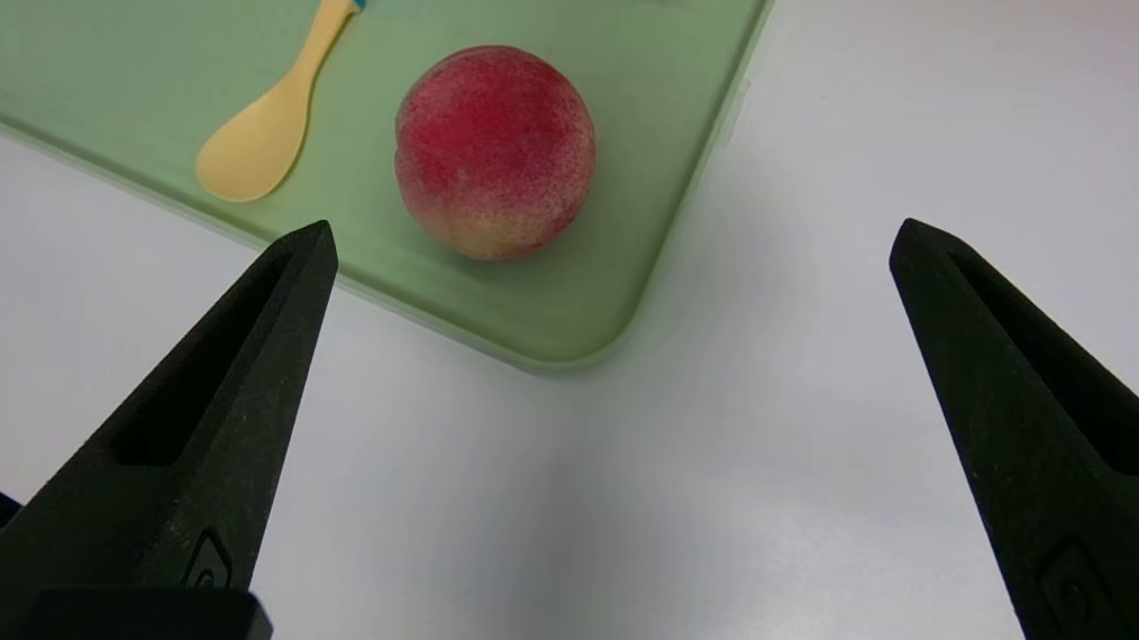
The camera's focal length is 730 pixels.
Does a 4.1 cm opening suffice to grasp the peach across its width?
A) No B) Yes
A)
